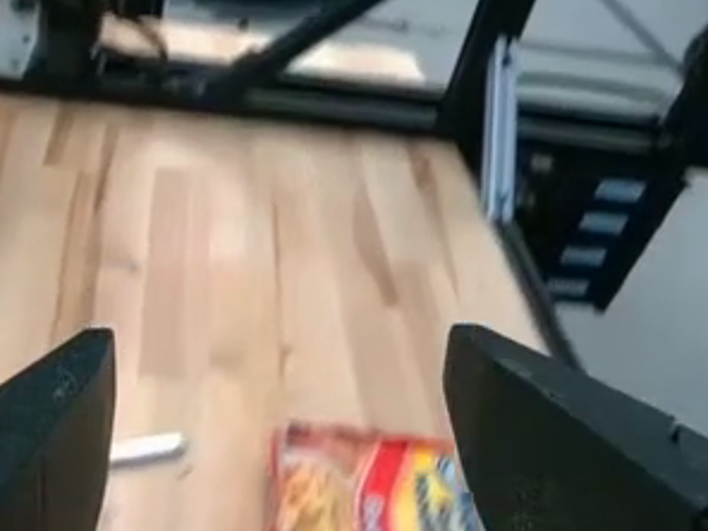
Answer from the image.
A straight line from the surface at 316,171 to the surface at 410,374 would be 21.9 centimeters long.
From the lens, the surface at 285,46 is about 65.6 centimeters away.
The surface at 316,171 lies at roughly 65.8 centimeters from the camera.
The surface at 431,32 sits deeper in the scene than the surface at 410,374, by 217.8 centimeters.
The real-world distance between the surface at 608,407 and the surface at 316,228 is approximately 51.8 centimeters.
The picture puts the surface at 608,407 at a depth of 8.5 centimeters.
The surface at 285,46 and the surface at 563,187 sit about 30.8 centimeters from each other.
